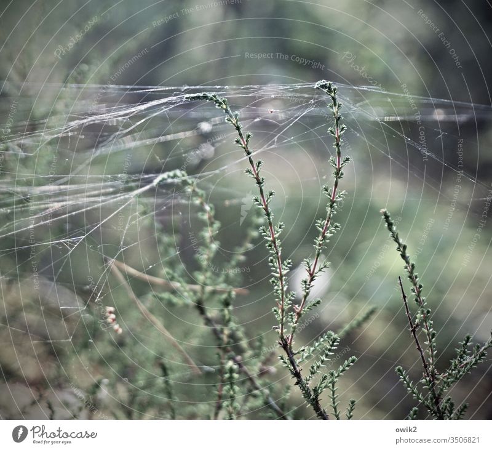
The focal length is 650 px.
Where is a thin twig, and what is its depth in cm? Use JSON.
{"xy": [421, 351], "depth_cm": 26.3}
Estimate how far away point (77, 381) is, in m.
0.332
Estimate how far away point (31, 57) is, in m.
0.350
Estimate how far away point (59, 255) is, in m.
0.350
